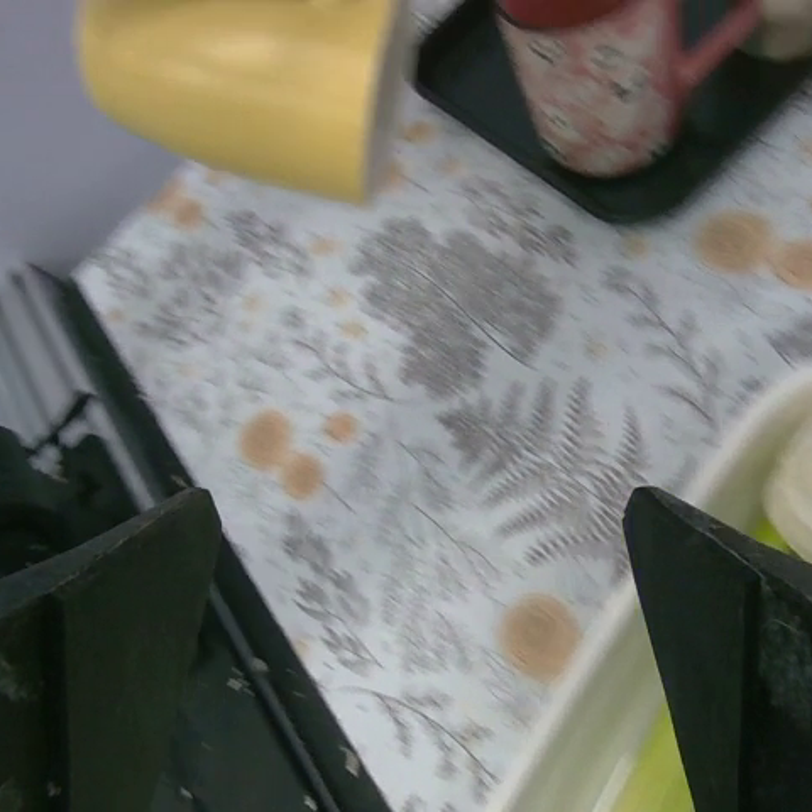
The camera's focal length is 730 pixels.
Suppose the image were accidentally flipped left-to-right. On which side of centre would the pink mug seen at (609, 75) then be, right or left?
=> left
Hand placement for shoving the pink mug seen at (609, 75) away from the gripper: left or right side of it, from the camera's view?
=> left
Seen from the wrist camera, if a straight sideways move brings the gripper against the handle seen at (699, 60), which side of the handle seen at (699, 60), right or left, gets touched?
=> left
